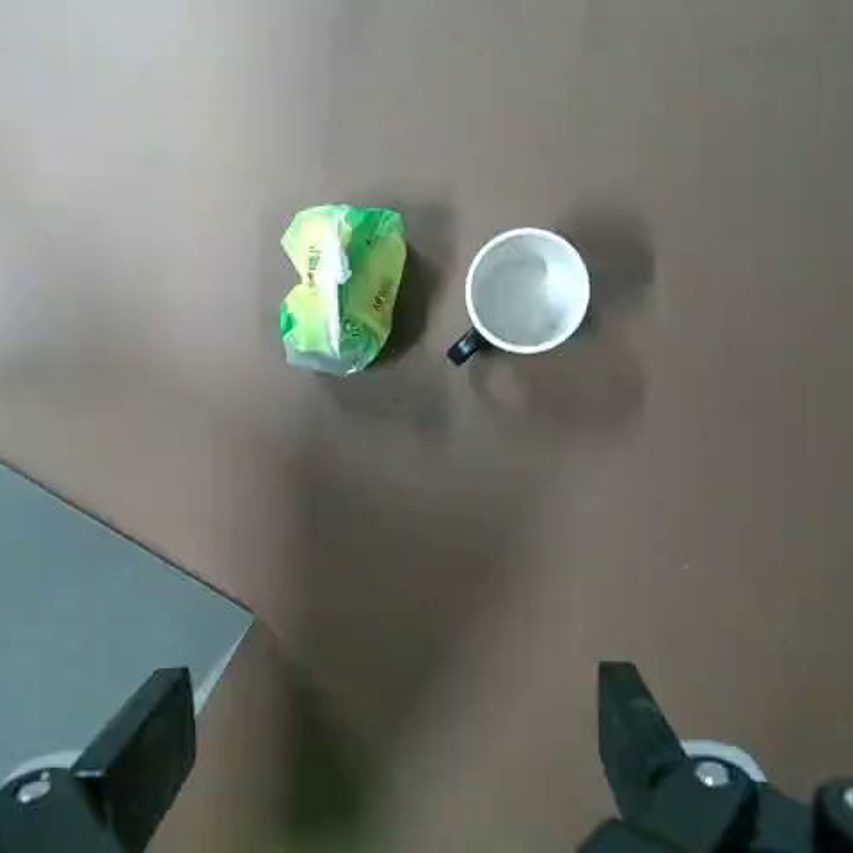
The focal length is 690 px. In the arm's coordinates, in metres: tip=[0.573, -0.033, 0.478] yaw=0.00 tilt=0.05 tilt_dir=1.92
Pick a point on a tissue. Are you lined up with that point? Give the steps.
Tissue: at (342, 286)
Spot straight below the gripper: (441, 455)
Error right in the image ≈ -0.075 m
Error up in the image ≈ 0.141 m
Image right, in the arm's axes = (cos(yaw), sin(yaw)) = (cos(0.00), sin(0.00)) = (1.000, 0.000)
Image up, in the arm's axes = (-sin(yaw), cos(yaw)) = (0.000, 1.000)
Move = error right × image right + error up × image up = -0.075 × (1.000, 0.000) + 0.141 × (0.000, 1.000) = (-0.075, 0.141) m
New position = tip + move = (0.573, -0.033) + (-0.075, 0.141) = (0.498, 0.108) m
Length of the move = √((-0.075)² + 0.141²) = 0.160 m
Lined up (within 0.02 m)? 0.160 ≥ 0.02, so no
